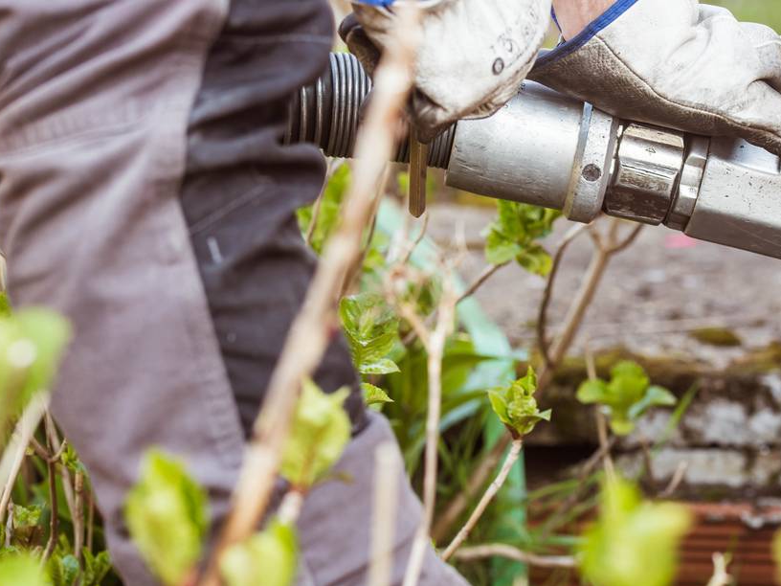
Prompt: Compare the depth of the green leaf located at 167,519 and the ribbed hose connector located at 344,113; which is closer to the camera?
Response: green leaf

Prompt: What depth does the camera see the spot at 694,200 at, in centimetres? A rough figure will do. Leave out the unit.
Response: 104

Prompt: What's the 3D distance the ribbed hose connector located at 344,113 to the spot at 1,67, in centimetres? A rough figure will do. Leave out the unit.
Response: 26

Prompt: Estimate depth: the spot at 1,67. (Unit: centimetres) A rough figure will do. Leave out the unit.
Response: 79

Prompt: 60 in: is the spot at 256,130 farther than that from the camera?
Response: nope

